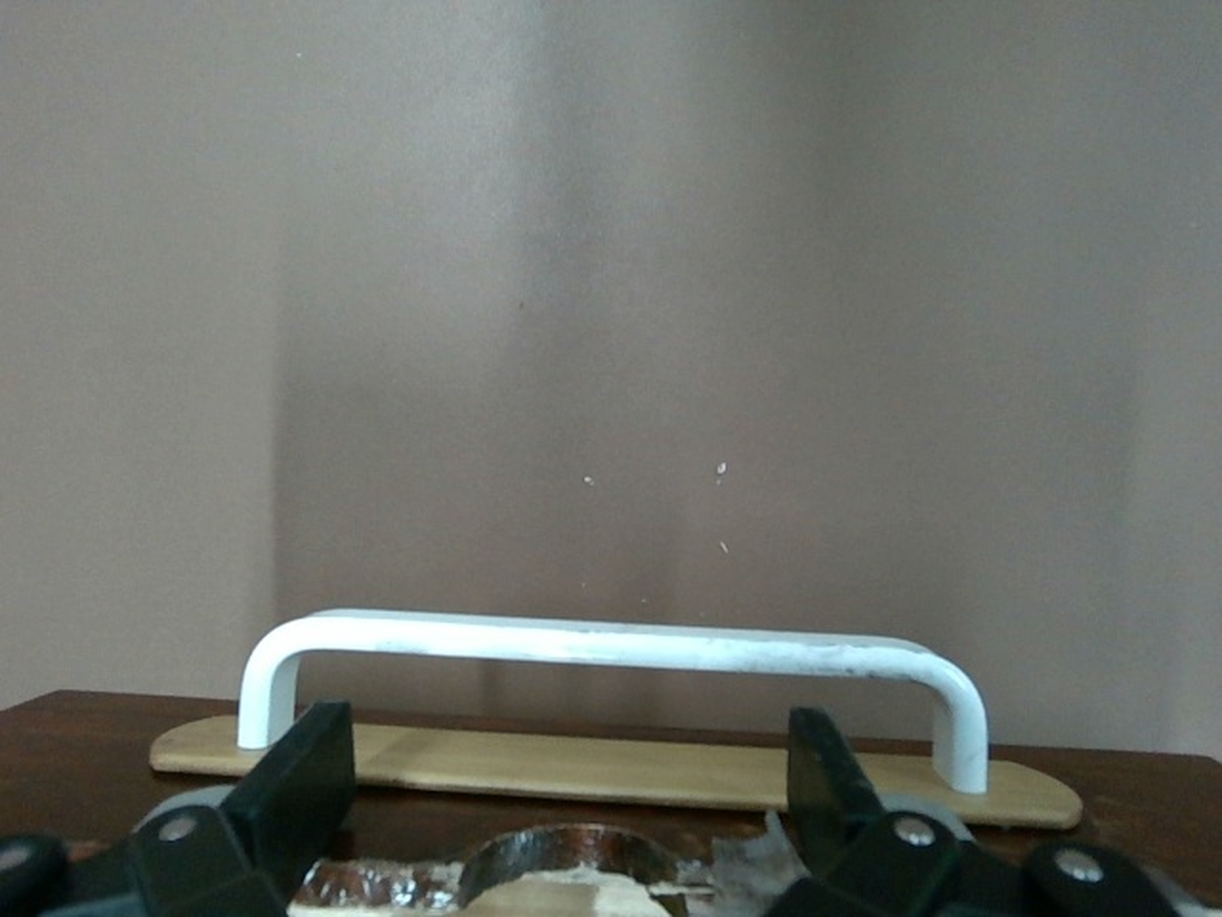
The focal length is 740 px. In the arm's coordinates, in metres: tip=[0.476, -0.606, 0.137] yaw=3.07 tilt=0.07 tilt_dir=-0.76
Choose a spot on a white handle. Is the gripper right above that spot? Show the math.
White handle: pixel (346, 629)
Spot straight below the gripper: (613, 599)
Error right in the image ≈ -0.055 m
Error up in the image ≈ 0.024 m (measured in the arm's xy plane; from this camera angle, the point appears below the landing spot)
Image right, in the arm's axes = (cos(yaw), sin(yaw)) = (cos(3.07), sin(3.07)) = (-0.997, 0.072)
Image up, in the arm's axes = (-sin(yaw), cos(yaw)) = (-0.072, -0.997)
Move = error right · image right + error up · image up = -0.055 · (-0.997, 0.072) + 0.024 · (-0.072, -0.997) = (0.053, -0.028) m
New position = tip + move = (0.476, -0.606) + (0.053, -0.028) = (0.529, -0.634) m
Distance to move = √(0.053² + (-0.028)²) = 0.060 m
Lined up (within 0.02 m)? 0.060 ≥ 0.02, so no
